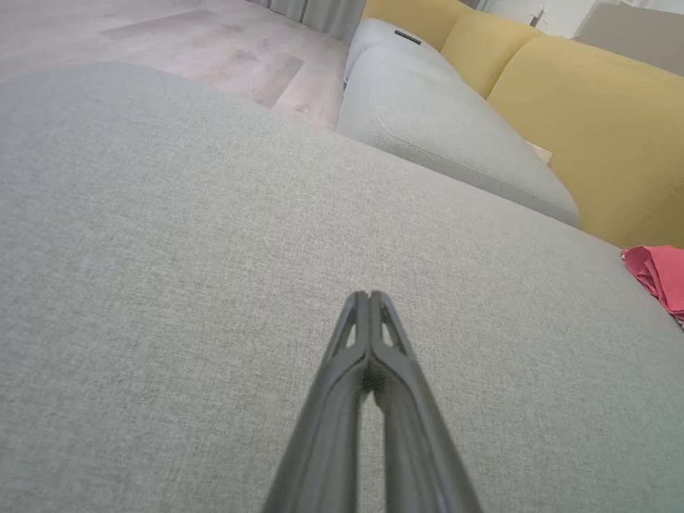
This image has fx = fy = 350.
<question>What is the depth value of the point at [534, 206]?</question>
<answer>73.9 centimeters, roughly.</answer>
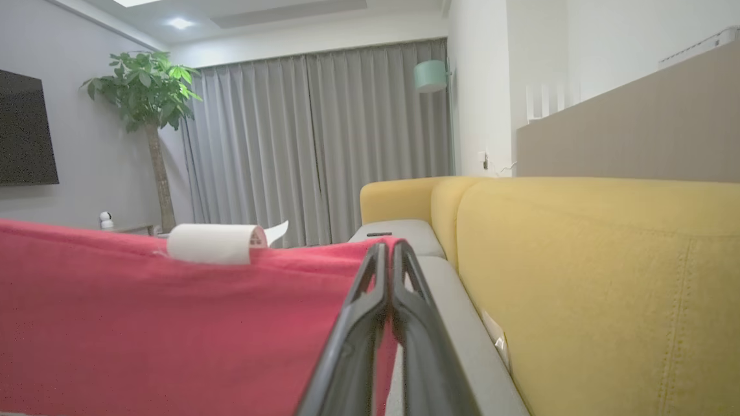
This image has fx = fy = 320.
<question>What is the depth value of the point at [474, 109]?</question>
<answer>229.4 centimeters, roughly.</answer>
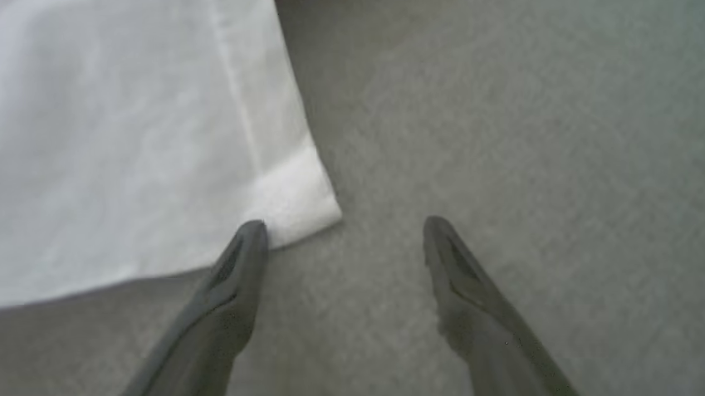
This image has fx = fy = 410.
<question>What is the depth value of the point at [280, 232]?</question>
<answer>10.6 centimeters, roughly.</answer>
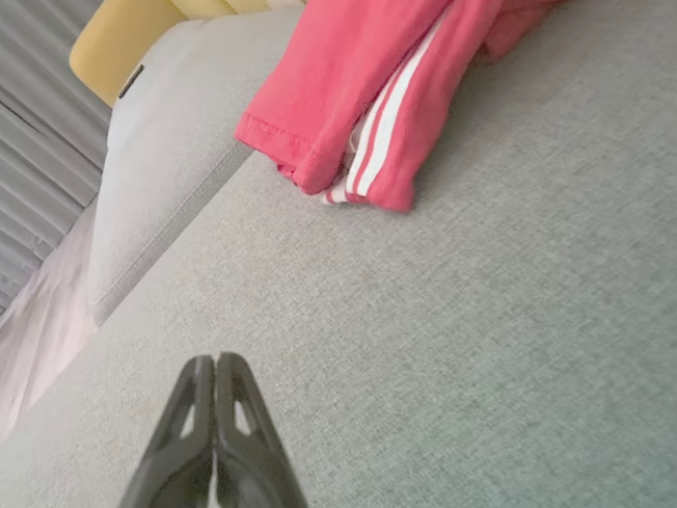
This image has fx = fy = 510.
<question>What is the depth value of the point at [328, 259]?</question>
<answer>25.0 centimeters, roughly.</answer>
